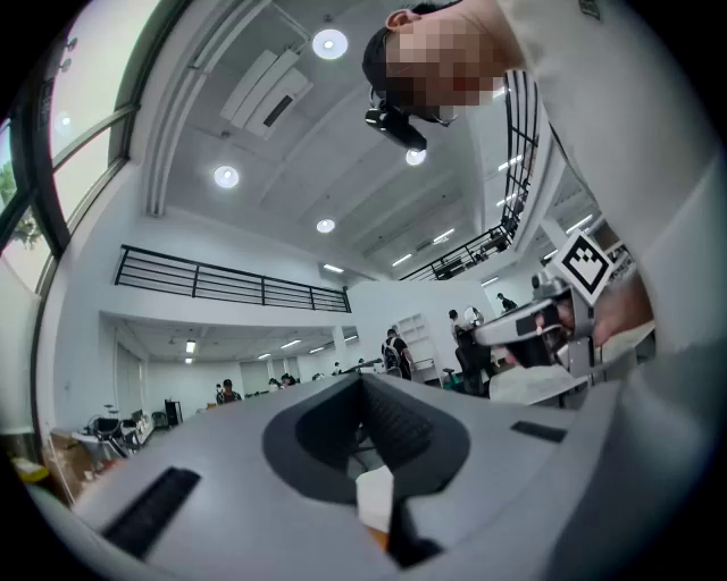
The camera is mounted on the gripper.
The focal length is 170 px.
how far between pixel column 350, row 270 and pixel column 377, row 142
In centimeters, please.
486.2 centimeters
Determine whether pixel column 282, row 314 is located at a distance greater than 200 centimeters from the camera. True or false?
True
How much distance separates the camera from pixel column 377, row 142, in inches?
148.7 inches
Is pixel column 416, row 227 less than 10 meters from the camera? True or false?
True
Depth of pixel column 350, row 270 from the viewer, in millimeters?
7343 millimeters
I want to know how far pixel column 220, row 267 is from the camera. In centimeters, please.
310.6 centimeters
